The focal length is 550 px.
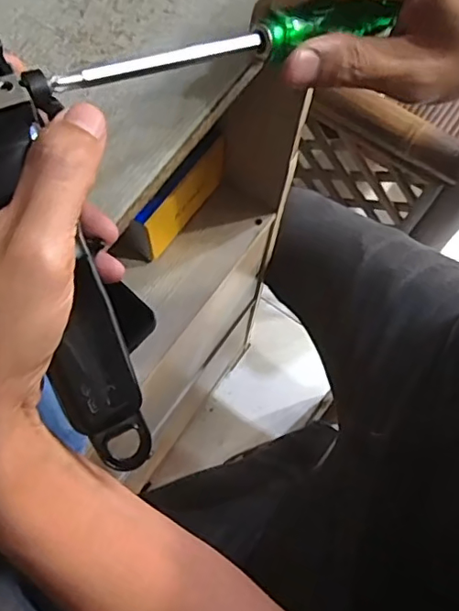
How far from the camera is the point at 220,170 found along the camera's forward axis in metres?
0.53

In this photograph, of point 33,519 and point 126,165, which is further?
point 126,165

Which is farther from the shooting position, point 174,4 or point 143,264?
point 143,264

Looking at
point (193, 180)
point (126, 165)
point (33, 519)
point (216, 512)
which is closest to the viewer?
point (33, 519)

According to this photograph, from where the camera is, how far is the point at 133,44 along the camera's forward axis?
29.3 cm

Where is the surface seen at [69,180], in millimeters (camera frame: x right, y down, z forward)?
(-55, -42, 188)

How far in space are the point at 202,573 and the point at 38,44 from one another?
0.939ft

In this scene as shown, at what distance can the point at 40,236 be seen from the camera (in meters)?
0.18

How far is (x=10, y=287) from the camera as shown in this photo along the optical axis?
0.584ft

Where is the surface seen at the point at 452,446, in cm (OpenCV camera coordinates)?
(17.9, 11.5, 44.6)

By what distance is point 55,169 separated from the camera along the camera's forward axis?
18.6cm

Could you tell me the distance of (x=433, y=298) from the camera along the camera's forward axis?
57.1 cm

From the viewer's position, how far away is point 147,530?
25.6 cm

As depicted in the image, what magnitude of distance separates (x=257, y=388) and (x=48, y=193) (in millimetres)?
982

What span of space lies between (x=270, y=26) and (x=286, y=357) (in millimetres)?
935

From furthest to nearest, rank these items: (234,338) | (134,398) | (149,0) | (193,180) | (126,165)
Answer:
(234,338), (193,180), (149,0), (126,165), (134,398)

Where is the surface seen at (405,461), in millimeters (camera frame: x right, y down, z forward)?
(155, 139, 485)

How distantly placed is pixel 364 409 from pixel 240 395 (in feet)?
1.96

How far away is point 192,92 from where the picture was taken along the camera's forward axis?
11.17 inches

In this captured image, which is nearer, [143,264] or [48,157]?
[48,157]

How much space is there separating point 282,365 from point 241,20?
897 mm

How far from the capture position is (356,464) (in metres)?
0.53

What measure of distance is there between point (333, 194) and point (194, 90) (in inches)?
32.38
